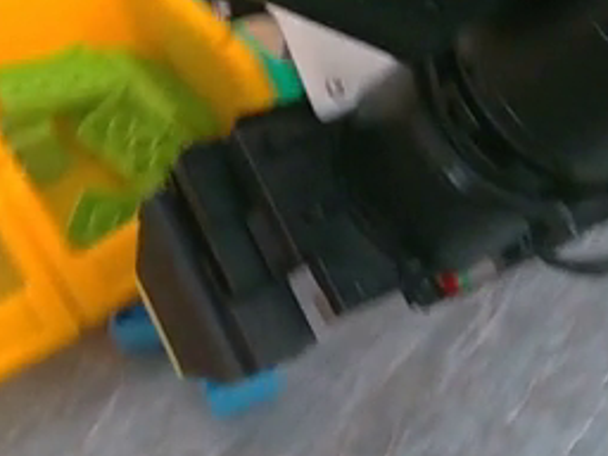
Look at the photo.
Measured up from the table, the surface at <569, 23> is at 233 millimeters.
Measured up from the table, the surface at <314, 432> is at 0 millimeters.
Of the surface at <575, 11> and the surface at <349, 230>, the surface at <575, 11> is higher.
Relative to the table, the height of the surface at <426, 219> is 169 millimeters.
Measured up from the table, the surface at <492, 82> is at 213 millimeters.
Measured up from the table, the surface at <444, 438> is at 0 millimeters.
